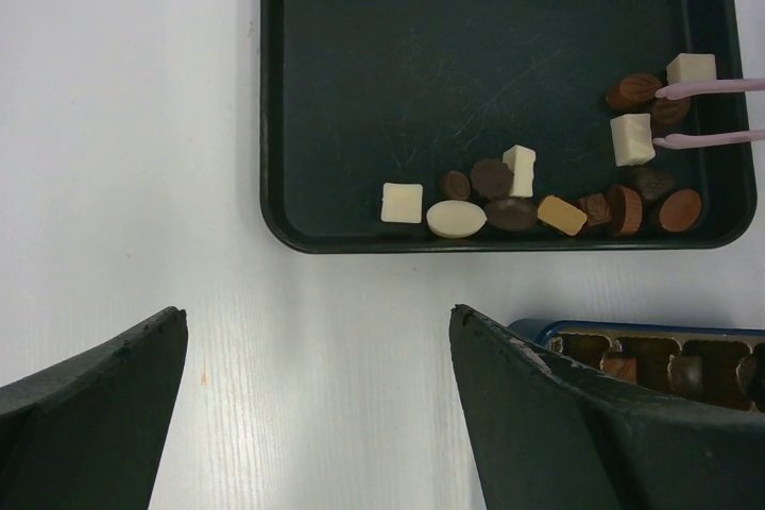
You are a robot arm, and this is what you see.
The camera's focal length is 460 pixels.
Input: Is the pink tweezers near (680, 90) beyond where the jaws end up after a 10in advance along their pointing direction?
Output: Nope
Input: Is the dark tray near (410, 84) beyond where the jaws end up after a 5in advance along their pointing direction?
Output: Yep
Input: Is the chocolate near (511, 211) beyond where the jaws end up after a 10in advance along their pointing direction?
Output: Nope
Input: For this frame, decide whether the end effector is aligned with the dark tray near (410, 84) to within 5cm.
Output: Nope
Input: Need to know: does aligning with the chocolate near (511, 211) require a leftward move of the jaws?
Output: Nope
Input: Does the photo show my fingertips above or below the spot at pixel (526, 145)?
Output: The fingertips appear below the spot at pixel (526, 145) in the photo.
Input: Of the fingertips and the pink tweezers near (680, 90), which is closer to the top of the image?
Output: The pink tweezers near (680, 90) is nearer the top of the image than the fingertips.
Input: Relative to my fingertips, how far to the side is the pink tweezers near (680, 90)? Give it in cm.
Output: Approximately 26.3cm right.
